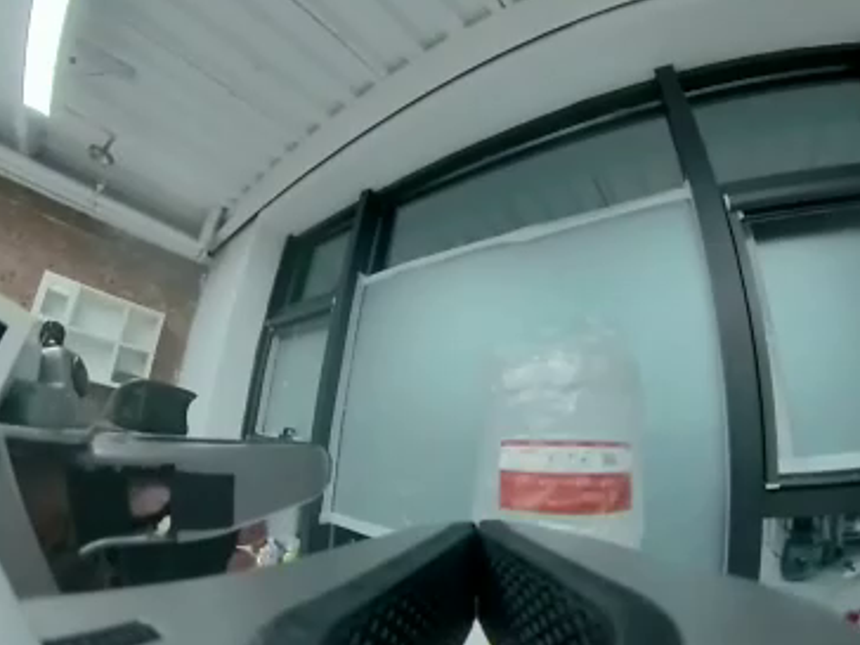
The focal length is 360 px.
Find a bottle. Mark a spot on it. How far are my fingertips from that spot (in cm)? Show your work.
Where the fingertips would meet: pixel (453, 516), depth ≈ 10.7 cm
Bottle: pixel (563, 428), depth ≈ 46.1 cm
Forward = object depth − fingertip depth = 46.1 − 10.7 = 35.4 cm
Right of the fingertips ≈ 12.4 cm
Down from the fingertips ≈ 5.4 cm
Straight-line distance = √(forward² + right² + down²) = √(35.4² + 12.4² + 5.4²) = 37.9 cm
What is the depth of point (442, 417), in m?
1.30
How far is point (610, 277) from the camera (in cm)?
108.5
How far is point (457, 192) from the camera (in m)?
1.71
